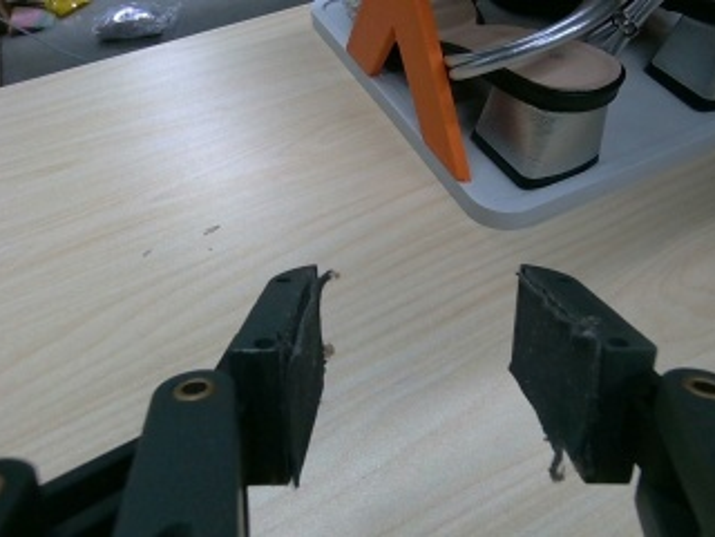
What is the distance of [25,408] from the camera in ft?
0.669

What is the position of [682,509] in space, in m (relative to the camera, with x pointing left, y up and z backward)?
(-0.041, -0.030, -0.059)

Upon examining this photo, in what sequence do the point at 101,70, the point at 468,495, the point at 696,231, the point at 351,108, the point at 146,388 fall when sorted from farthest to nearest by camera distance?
the point at 101,70, the point at 351,108, the point at 696,231, the point at 146,388, the point at 468,495

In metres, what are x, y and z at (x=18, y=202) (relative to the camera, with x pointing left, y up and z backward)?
(0.188, 0.037, -0.278)

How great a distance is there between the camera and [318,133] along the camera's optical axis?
292 millimetres

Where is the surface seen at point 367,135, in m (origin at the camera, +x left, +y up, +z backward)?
(-0.006, 0.079, -0.288)

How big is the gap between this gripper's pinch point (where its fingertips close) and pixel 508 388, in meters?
0.098

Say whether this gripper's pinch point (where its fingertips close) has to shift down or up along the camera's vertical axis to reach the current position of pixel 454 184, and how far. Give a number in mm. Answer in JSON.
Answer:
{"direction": "up", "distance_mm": 50}

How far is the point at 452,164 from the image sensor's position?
0.239m

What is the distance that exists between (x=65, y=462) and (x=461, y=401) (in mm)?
154

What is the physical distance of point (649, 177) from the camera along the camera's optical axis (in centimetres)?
25.0

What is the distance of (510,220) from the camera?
9.13 inches

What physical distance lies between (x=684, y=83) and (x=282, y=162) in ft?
0.759

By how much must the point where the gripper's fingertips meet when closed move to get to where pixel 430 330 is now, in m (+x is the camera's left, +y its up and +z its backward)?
(-0.017, -0.019, -0.095)

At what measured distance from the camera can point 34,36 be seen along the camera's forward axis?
1.791m

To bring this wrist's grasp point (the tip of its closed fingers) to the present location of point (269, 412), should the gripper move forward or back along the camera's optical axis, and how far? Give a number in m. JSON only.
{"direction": "back", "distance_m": 0.038}

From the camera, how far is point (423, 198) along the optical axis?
25.4 centimetres

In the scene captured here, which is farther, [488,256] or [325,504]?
[488,256]

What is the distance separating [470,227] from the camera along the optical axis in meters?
0.240

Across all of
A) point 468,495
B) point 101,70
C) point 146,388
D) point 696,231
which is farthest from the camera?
point 101,70

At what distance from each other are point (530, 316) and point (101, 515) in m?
0.075

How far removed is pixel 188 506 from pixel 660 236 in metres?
0.244

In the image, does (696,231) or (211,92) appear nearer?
(696,231)

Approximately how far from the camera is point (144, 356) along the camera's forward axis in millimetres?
213

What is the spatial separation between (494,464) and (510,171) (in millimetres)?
139

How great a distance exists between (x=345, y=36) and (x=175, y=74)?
4.79 inches

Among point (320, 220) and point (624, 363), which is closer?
point (624, 363)
